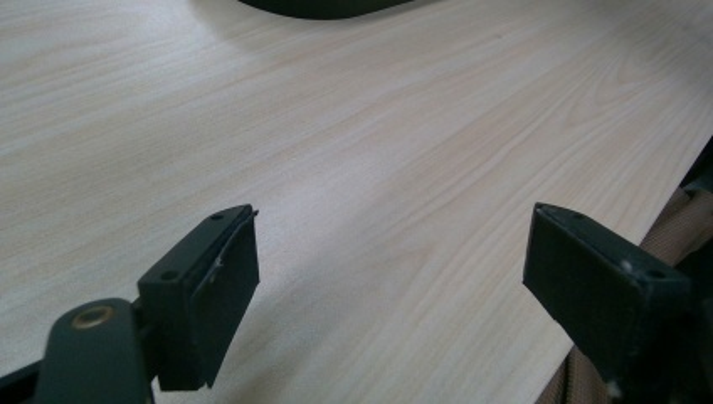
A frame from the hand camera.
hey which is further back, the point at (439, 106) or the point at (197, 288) The point at (439, 106)
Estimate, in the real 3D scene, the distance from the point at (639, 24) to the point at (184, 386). ~17.0 inches
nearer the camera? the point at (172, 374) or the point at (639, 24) The point at (172, 374)
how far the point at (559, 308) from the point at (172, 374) ~3.4 inches
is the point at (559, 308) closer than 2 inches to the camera No
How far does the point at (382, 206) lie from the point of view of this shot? ~6.6 inches
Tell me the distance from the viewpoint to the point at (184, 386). ~2.7 inches
